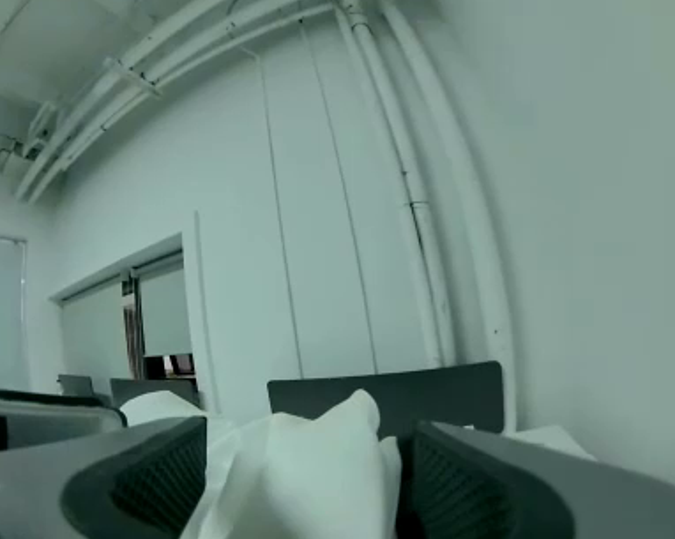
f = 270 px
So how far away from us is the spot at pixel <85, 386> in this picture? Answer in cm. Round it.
132 cm
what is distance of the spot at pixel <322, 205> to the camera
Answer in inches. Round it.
42 in
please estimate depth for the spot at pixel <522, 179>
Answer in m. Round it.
0.87 m
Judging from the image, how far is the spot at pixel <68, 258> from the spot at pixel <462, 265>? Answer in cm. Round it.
284 cm
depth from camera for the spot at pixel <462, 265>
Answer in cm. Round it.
91 cm
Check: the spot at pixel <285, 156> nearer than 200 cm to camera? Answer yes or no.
Yes
